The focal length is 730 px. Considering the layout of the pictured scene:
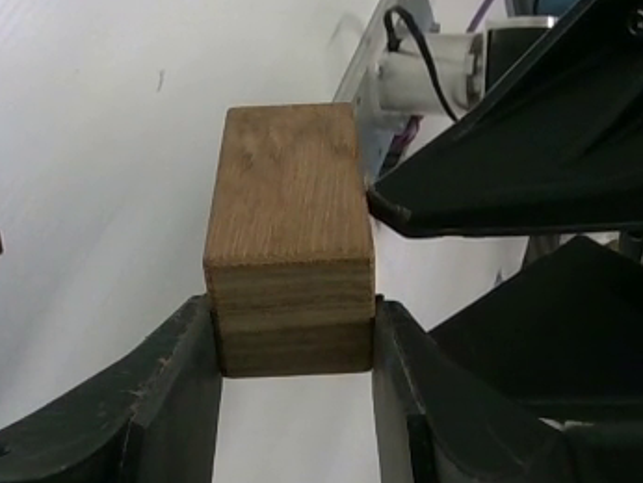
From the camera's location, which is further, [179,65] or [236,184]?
[179,65]

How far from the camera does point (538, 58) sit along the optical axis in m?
0.151

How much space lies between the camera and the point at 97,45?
0.334 meters

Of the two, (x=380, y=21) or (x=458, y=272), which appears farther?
(x=458, y=272)

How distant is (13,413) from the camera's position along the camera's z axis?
0.318 meters

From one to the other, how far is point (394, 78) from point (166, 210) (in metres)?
0.247

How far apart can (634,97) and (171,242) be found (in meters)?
0.296

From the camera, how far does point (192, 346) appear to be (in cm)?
11.5

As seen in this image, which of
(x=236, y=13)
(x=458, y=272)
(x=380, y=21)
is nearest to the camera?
(x=236, y=13)

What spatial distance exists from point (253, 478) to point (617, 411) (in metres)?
0.373

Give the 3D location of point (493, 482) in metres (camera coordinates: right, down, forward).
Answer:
(0.010, 0.014, 0.043)

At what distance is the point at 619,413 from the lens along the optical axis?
0.530 feet

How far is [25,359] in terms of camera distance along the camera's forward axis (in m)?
0.320

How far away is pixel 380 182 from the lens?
0.139 m

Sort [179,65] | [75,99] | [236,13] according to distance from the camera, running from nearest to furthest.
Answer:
[75,99] → [179,65] → [236,13]

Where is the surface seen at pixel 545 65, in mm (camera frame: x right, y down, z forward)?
(47, -37, 152)

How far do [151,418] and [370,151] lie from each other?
0.483 metres

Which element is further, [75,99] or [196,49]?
[196,49]

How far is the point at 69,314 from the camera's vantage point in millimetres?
339

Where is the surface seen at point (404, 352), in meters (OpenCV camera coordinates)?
(0.012, 0.016, 0.108)

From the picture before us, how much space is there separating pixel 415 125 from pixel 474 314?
0.450 meters

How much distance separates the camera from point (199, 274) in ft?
1.380
